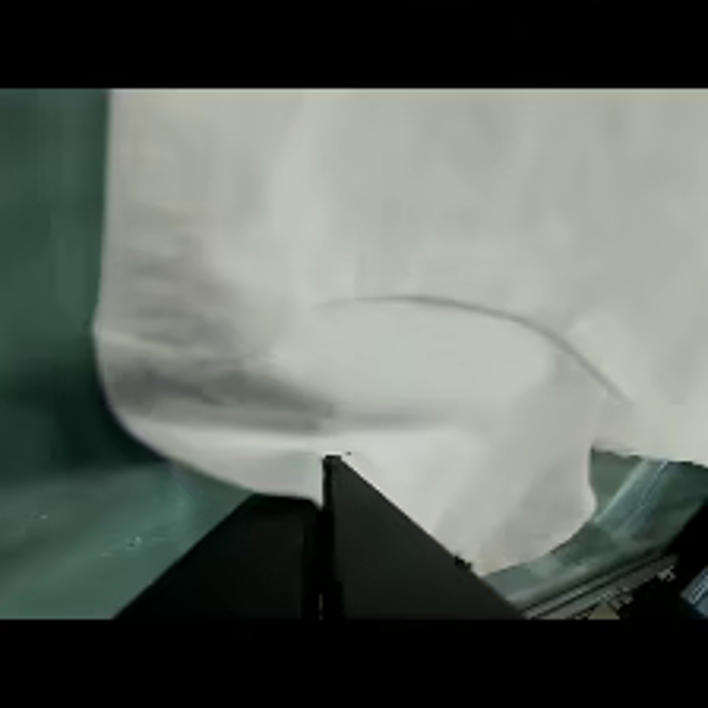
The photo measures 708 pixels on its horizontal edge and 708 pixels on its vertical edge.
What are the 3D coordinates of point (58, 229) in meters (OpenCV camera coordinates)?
(-0.039, -0.020, 0.108)

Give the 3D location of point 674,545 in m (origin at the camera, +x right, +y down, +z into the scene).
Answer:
(0.317, 0.164, 0.697)

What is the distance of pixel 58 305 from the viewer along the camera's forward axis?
0.377ft

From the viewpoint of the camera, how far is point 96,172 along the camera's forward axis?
107 mm

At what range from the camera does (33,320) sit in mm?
114

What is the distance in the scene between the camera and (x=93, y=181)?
0.107 metres

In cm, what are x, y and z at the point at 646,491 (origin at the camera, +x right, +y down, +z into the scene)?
(20.9, 8.3, 50.2)

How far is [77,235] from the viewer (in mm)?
110

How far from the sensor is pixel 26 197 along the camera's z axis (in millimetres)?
102

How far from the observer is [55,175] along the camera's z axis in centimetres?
10.3

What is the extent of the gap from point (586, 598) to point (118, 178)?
1.715ft

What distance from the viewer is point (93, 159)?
10.5cm

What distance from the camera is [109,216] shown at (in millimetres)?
112
